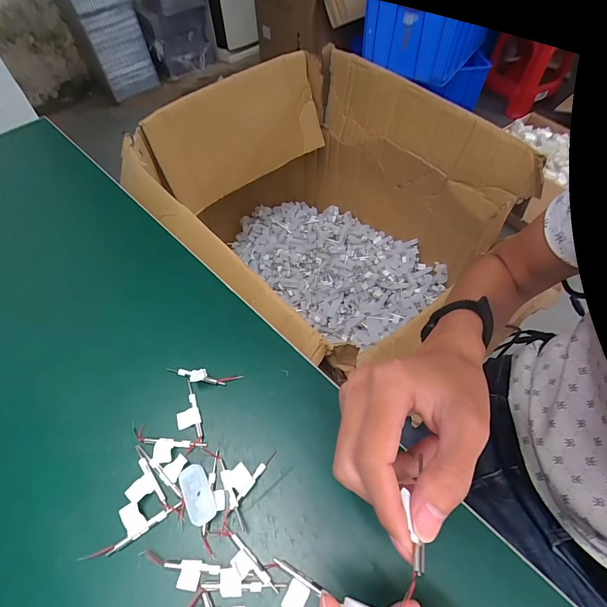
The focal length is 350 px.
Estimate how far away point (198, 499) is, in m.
0.268
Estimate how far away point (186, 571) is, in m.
0.245
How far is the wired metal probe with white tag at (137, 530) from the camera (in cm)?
26.4
